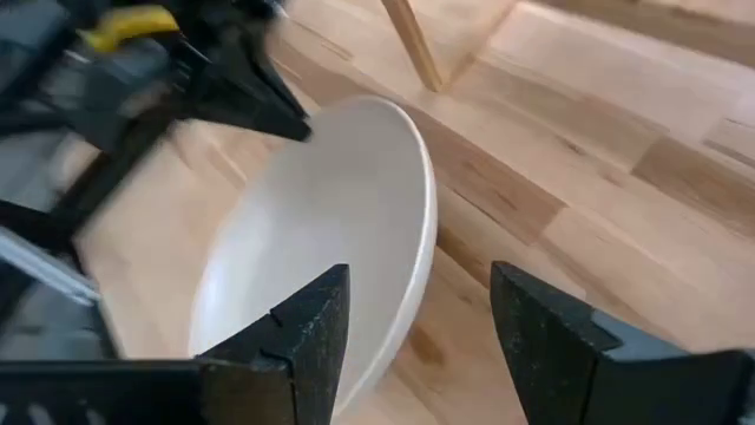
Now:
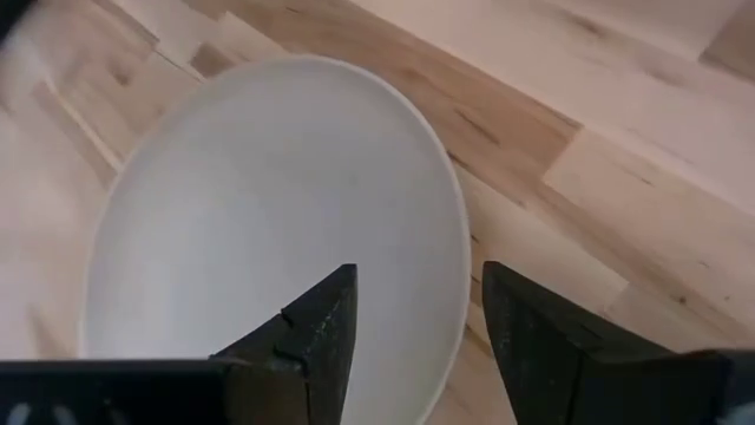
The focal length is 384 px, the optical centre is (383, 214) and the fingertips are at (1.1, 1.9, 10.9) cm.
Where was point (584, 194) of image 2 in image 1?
[566, 244]
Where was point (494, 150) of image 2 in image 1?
[514, 214]
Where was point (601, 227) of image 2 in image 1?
[574, 262]
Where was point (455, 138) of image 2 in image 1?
[491, 205]
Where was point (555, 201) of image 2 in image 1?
[548, 246]
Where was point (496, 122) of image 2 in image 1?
[515, 197]
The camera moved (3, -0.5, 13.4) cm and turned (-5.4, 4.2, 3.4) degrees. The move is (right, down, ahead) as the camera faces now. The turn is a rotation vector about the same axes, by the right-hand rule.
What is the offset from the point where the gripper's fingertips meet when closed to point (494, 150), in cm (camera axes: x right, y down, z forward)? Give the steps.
Match in image 1: (514, 214)
Lens distortion: small
With the camera's turn undone = (514, 214) rotated by (5.4, -4.2, -3.4) degrees = (483, 171)
Shift in y = 171 - 150 = 21 px
Pixels from centre = 171 - 214 = -43 px
Depth = (focal length · move down - pixels from centre · move ahead) / shift = (384 · (-0.5) - (-43) · 13.4) / 21 = (-192 - (-576.2)) / 21 = 384.2 / 21 = 18.3 cm
Right of the camera = (x - centre x) · depth / focal length = (494 - 383) · 18.3 / 384 = 5.3 cm
Down from the camera = (y - centre y) · depth / focal length = (150 - 214) · 18.3 / 384 = -3.1 cm
From the fingertips = (right, down, depth) - fingertips = (5.3, -3.1, 18.3) - (1.1, 1.9, 10.9) = (4.2, -5.0, 7.4) cm
Would the fingertips close on that exact spot? no
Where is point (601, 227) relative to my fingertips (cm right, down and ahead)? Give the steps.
Match in image 1: (574, 262)
Lens distortion: small
With the camera's turn undone = (574, 262) rotated by (5.4, -4.2, -3.4) degrees = (540, 214)
Shift in x = 540 - 601 = -61 px
Pixels from centre = 540 - 383 = 157 px
Depth = (focal length · move right - pixels from centre · move ahead) / shift = (384 · 3 - 157 · 13.4) / (-61) = (1152 - 2103.8) / (-61) = -951.8 / (-61) = 15.6 cm
Right of the camera = (x - centre x) · depth / focal length = (601 - 383) · 15.6 / 384 = 8.9 cm
Down from the camera = (y - centre y) · depth / focal length = (227 - 214) · 15.6 / 384 = 0.5 cm
From the fingertips = (right, down, depth) - fingertips = (8.9, 0.5, 15.6) - (1.1, 1.9, 10.9) = (7.8, -1.4, 4.7) cm
Would the fingertips close on that exact spot? no
